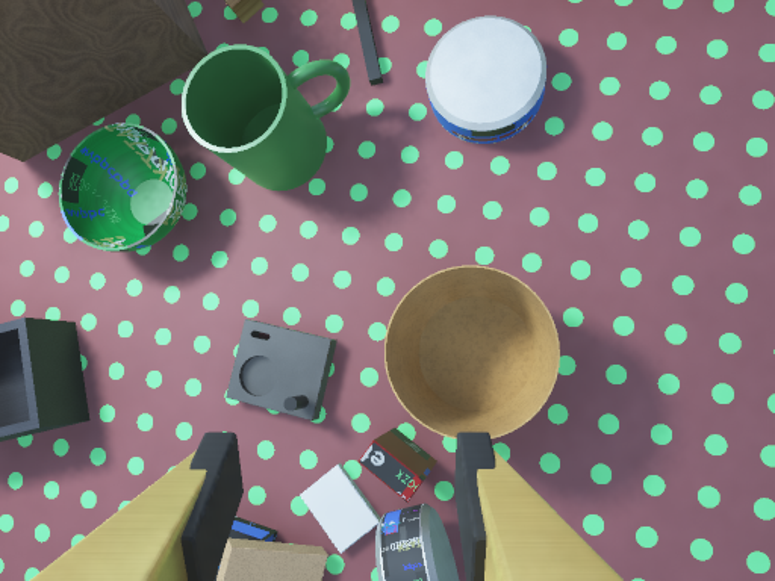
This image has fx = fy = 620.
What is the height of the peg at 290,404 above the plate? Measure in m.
0.026 meters
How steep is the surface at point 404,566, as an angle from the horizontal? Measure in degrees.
25 degrees
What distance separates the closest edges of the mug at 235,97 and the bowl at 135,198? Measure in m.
0.033 meters
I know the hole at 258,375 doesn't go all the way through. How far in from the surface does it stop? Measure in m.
0.006 meters
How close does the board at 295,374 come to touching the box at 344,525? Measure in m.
0.036 meters
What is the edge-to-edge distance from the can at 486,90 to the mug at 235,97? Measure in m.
0.054 meters
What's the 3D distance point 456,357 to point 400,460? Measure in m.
0.098 meters
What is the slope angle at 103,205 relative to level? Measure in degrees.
48 degrees
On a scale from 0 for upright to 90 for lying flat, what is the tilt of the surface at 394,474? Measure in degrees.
90 degrees
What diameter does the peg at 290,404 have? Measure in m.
0.010 meters
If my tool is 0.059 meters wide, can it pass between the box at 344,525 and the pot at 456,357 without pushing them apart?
yes
